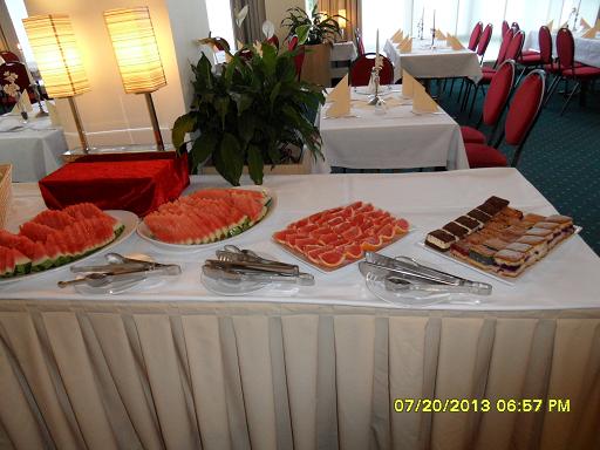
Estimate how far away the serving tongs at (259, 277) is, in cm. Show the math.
Edges: (202, 273), (314, 282)
True size ≈ 28.6 cm
Size in pixels = √((314 − 202)² + (282 − 273)²) = 112 px
Focal length ≈ 420 px
Depth = focal length × true size / size in pixels = 420 × 28.6 / 112 = 107.2 cm
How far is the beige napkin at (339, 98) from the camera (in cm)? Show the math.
Edges: (345, 74), (345, 116)
True size ≈ 25.2 cm
Size in pixels = 116 − 74 = 42 px
Depth = focal length × true size / size in pixels = 420 × 25.2 / 42 = 252.0 cm
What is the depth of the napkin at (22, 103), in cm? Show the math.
Edges: (26, 90), (26, 113)
True size ≈ 16.9 cm
Size in pixels = 113 − 90 = 23 px
Depth = focal length × true size / size in pixels = 420 × 16.9 / 23 = 308.6 cm
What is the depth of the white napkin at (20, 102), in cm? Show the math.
Edges: (26, 90), (26, 113)
True size ≈ 16.9 cm
Size in pixels = 113 − 90 = 23 px
Depth = focal length × true size / size in pixels = 420 × 16.9 / 23 = 308.6 cm
